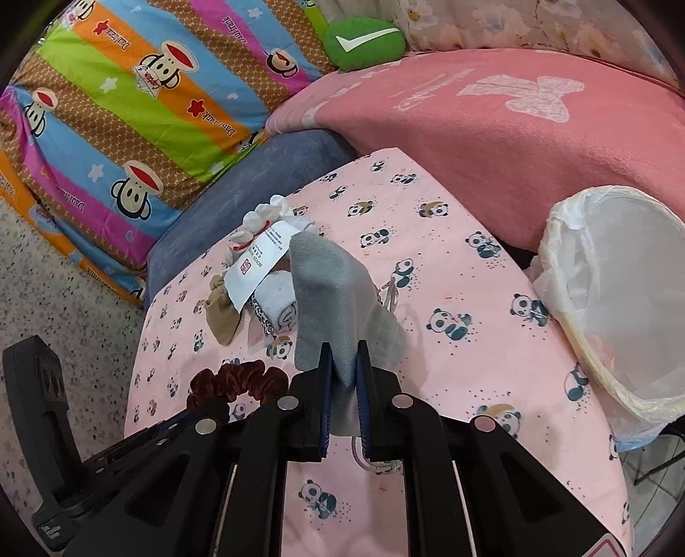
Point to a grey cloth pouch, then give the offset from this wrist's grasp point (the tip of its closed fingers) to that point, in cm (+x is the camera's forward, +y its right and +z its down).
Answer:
(334, 300), offset (-1.3, -0.6, -3.1)

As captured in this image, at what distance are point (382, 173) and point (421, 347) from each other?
27.3 cm

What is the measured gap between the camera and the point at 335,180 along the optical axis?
0.42 m

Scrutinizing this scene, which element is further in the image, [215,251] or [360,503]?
[215,251]

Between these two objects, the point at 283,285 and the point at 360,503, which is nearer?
the point at 360,503

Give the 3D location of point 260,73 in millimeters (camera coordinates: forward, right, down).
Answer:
(717, -312, -806)

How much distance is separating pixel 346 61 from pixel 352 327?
3.968ft

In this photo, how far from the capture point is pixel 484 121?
0.939 feet

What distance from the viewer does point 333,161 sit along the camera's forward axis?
690mm

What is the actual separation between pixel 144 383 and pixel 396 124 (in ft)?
2.22

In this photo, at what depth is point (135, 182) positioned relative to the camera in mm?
639

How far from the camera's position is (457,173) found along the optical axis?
40.7 cm

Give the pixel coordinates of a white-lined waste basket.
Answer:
(608, 300)

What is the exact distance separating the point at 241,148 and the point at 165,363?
844mm

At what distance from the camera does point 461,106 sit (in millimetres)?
316

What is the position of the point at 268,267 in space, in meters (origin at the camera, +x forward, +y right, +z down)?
(0.268, -0.079, -0.022)

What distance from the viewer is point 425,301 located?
0.22m

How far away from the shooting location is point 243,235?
282mm

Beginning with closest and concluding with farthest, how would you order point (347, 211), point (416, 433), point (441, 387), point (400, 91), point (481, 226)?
point (416, 433)
point (441, 387)
point (481, 226)
point (347, 211)
point (400, 91)
